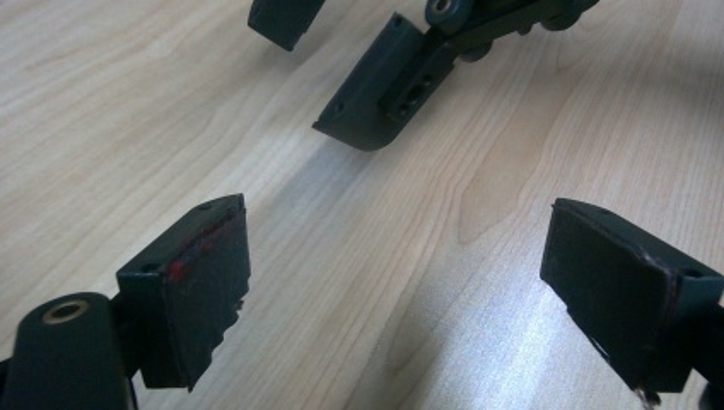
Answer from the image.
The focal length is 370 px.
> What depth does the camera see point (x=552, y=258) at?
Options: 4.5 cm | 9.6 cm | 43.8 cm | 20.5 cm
9.6 cm
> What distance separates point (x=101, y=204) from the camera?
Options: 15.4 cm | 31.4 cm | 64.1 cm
15.4 cm
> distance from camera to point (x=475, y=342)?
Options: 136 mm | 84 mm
136 mm
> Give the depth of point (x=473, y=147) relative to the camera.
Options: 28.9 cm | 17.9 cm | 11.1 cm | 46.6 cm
17.9 cm
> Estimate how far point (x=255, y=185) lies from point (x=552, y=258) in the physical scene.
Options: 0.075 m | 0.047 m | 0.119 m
0.119 m
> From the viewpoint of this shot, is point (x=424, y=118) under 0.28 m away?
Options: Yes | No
Yes
